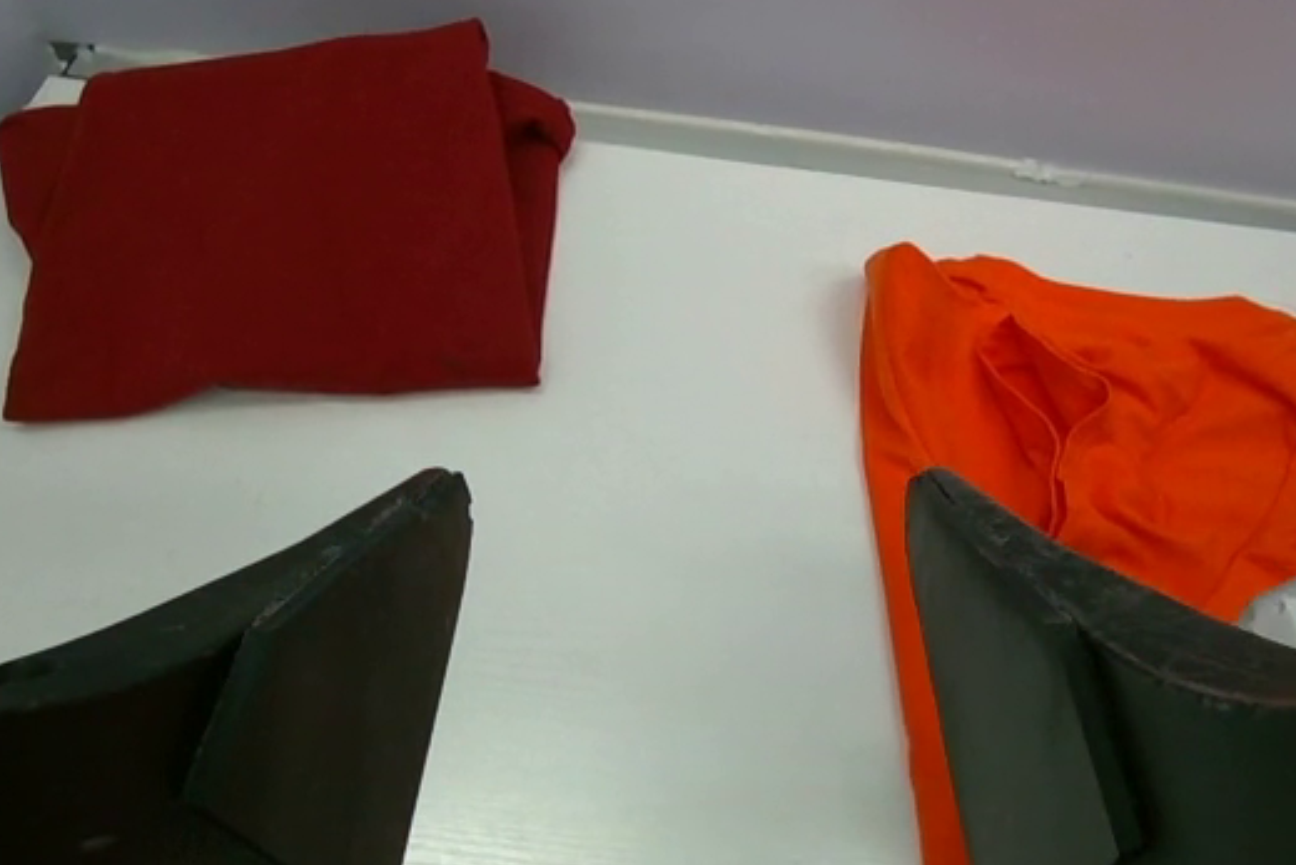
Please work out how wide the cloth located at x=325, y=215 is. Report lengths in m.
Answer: 0.259 m
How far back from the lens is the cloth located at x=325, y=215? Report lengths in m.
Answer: 0.488 m
